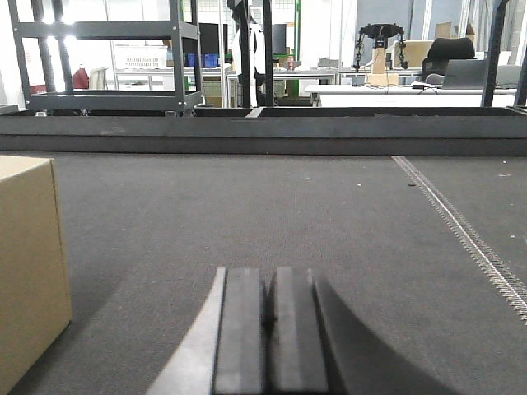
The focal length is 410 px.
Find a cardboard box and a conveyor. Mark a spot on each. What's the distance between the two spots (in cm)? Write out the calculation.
Cardboard box: at (29, 263), depth ≈ 30.6 cm
Conveyor: at (329, 206), depth ≈ 64.5 cm
Gap in the image plane ≈ 28.2 cm
Depth gap = 64.5 − 30.6 = 33.9 cm
Total distance = √(gap in the image plane² + depth gap²) = √(28.2² + 33.9²) = 44.1 cm
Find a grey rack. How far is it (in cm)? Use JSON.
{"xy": [107, 30], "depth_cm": 167.2}
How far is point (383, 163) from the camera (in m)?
0.89
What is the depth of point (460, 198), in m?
0.68
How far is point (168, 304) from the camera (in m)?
0.40
